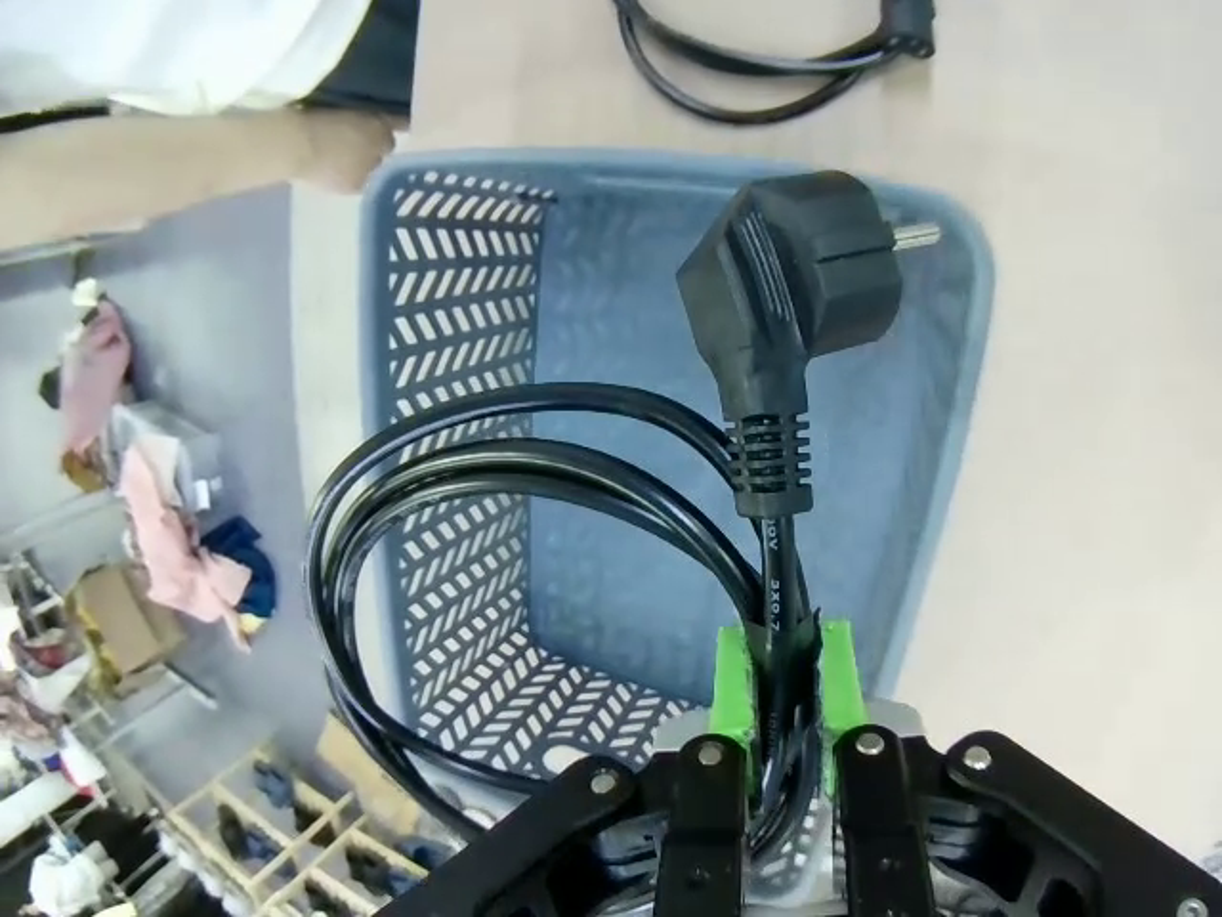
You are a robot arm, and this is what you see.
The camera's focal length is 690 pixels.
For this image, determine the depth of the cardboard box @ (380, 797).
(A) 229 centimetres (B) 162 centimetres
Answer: A
